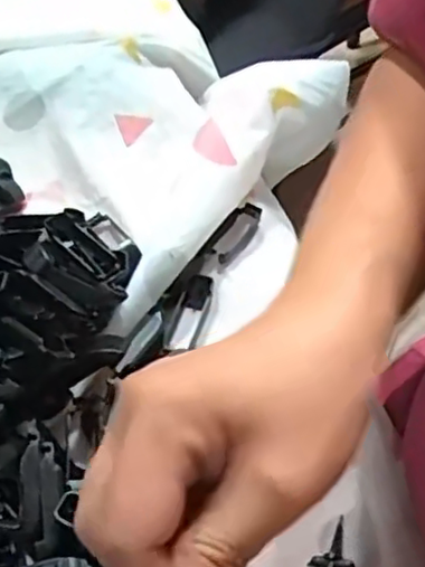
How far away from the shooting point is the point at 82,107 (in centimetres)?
49.6

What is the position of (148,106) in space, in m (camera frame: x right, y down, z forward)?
(-0.046, -0.124, 0.509)

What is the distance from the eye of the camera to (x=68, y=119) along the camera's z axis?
497mm

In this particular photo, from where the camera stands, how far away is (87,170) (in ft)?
1.57

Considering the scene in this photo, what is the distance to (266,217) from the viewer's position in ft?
1.51

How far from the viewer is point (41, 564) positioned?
305 millimetres

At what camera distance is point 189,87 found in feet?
1.83

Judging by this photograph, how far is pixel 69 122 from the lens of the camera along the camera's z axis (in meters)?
0.50

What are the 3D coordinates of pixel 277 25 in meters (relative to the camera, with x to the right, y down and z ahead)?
(0.070, -0.283, 0.810)

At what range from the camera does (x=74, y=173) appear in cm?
48.2

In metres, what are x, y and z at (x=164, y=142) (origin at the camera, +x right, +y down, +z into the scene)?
(-0.034, -0.097, 0.500)

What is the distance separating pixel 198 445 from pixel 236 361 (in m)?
0.03

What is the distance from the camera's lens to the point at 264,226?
45.7 cm

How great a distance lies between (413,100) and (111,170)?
0.23 m
